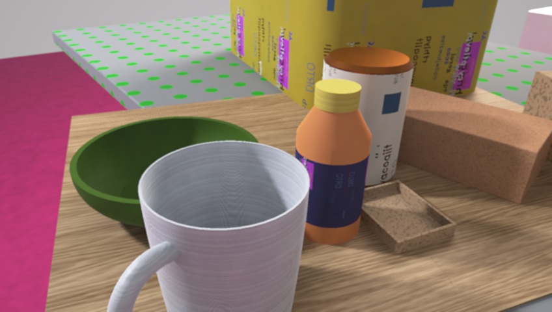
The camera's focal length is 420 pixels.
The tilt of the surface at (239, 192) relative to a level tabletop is 86°.
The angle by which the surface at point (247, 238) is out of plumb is 1°.
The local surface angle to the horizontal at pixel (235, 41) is 90°.
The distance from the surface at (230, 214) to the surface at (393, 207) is 0.144 metres.
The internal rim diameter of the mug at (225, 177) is 0.084 metres.
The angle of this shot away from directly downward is 62°.
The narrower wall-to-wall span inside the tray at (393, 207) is 0.050 metres.
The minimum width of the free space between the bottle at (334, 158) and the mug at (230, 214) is 0.034 metres.
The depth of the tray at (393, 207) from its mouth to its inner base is 0.008 metres.
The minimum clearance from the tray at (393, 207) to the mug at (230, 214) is 0.081 metres.
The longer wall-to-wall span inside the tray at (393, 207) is 0.063 metres.
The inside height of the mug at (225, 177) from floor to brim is 0.084 metres.
